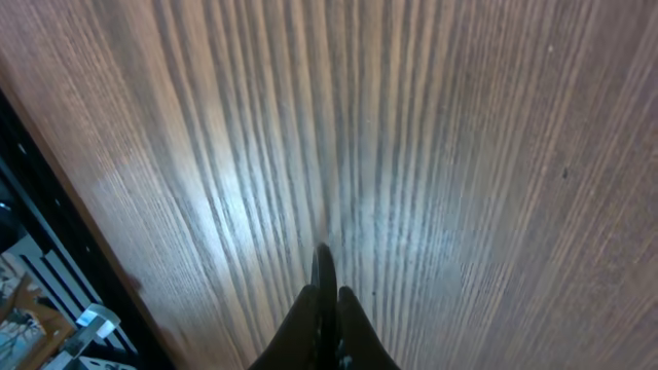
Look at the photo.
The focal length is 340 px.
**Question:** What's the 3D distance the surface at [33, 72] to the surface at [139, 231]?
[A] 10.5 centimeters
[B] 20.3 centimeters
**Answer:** A

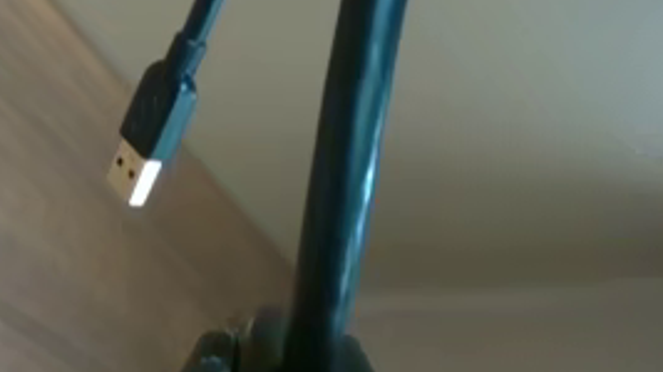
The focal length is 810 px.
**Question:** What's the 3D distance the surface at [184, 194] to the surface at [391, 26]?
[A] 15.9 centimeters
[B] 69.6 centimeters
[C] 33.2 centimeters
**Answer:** B

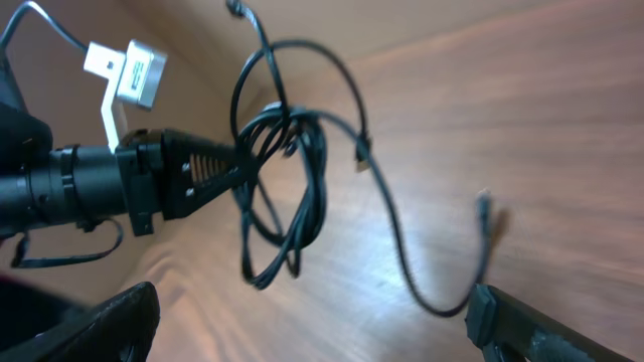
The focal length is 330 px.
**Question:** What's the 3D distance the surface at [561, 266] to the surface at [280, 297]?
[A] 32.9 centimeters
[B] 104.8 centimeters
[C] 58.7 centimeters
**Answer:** A

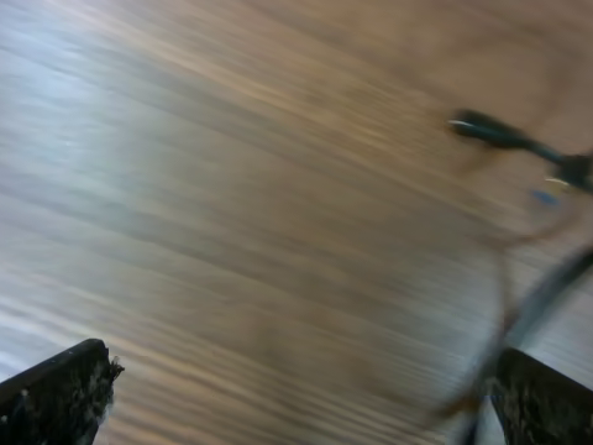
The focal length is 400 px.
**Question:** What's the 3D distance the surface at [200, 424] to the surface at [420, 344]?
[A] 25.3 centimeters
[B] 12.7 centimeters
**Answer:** B

